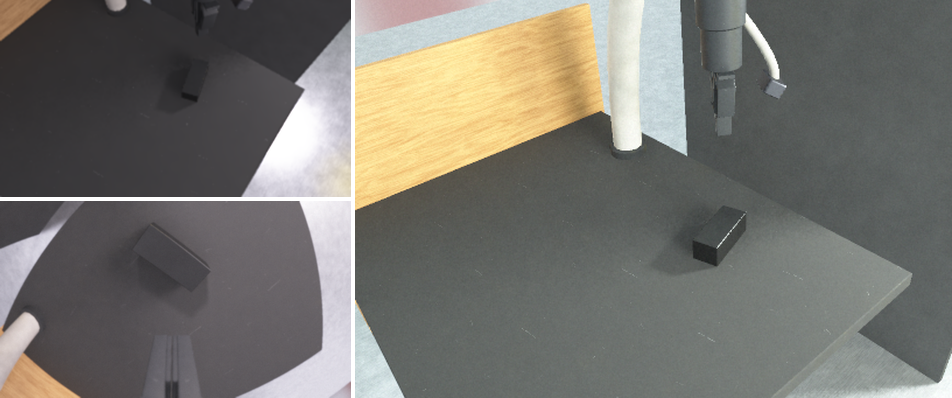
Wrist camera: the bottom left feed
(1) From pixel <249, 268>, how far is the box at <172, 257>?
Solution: Roughly 6.3 in.
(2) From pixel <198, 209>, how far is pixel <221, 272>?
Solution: Roughly 4.9 in.
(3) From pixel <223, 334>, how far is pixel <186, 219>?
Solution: Roughly 10.6 in.
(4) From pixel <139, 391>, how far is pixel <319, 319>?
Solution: Roughly 24.3 in.
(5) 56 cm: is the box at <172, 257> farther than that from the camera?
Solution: No.
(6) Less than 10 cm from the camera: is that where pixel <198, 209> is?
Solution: No.
